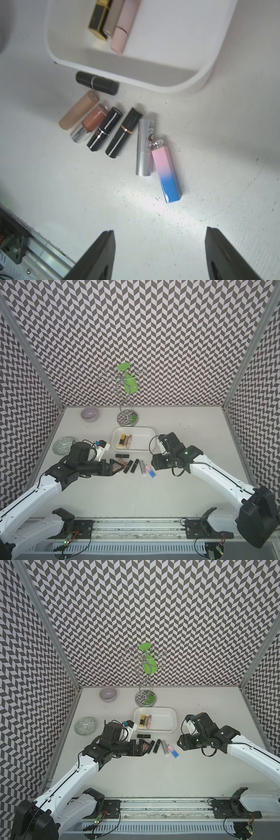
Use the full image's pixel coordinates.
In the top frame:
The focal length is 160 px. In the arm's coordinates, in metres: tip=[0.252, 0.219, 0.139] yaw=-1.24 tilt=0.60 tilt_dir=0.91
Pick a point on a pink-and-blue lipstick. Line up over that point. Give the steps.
Pink-and-blue lipstick: at (166, 177)
Where the gripper would land: (183, 188)
Offset right in the image ~ -0.020 m
Offset up in the image ~ 0.015 m
Image right, in the arm's axes = (cos(yaw), sin(yaw)) = (cos(-1.24), sin(-1.24)) = (0.325, -0.946)
Image up, in the arm's axes = (-sin(yaw), cos(yaw)) = (0.946, 0.325)
Move = offset right * image right + offset up * image up = -0.020 * (0.325, -0.946) + 0.015 * (0.946, 0.325) = (0.008, 0.024) m
Goal = tip + move = (0.252, 0.219) + (0.008, 0.024) = (0.260, 0.243) m
Length of the move = sqrt(0.008**2 + 0.024**2) = 0.025 m
Lined up before the move (within 0.02 m)? 0.025 >= 0.02, so no
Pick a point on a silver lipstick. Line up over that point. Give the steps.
Silver lipstick: at (143, 150)
Where the gripper would land: (183, 188)
Offset right in the image ~ -0.052 m
Offset up in the image ~ 0.049 m
Image right, in the arm's axes = (cos(yaw), sin(yaw)) = (cos(-1.24), sin(-1.24)) = (0.325, -0.946)
Image up, in the arm's axes = (-sin(yaw), cos(yaw)) = (0.946, 0.325)
Move = offset right * image right + offset up * image up = -0.052 * (0.325, -0.946) + 0.049 * (0.946, 0.325) = (0.029, 0.065) m
Goal = tip + move = (0.252, 0.219) + (0.029, 0.065) = (0.281, 0.284) m
Length of the move = sqrt(0.029**2 + 0.065**2) = 0.071 m
Lined up before the move (within 0.02 m)? 0.071 >= 0.02, so no
